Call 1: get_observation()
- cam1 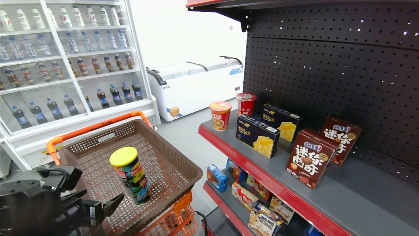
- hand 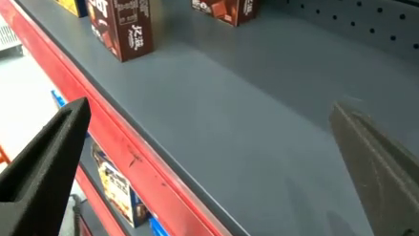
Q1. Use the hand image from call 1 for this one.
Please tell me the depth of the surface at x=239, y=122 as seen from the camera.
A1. About 31.3 cm.

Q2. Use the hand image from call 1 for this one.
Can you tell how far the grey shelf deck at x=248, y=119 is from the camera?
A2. About 31.6 cm.

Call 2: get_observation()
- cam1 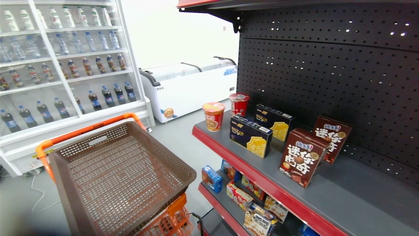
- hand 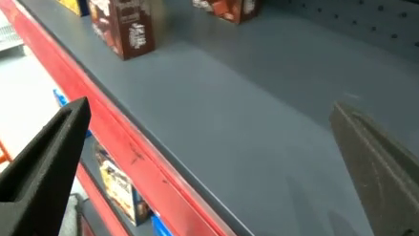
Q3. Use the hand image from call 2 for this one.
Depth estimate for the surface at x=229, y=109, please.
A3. About 32.4 cm.

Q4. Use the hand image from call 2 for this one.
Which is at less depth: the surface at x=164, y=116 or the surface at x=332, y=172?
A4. The surface at x=332, y=172.

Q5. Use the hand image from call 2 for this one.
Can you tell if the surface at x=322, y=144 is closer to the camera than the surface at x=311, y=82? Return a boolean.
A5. True

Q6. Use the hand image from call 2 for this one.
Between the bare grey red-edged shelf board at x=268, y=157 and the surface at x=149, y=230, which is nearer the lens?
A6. The bare grey red-edged shelf board at x=268, y=157.

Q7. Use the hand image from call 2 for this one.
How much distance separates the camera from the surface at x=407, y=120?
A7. About 31.1 cm.

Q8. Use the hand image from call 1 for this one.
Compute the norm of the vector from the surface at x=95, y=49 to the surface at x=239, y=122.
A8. About 21.9 cm.

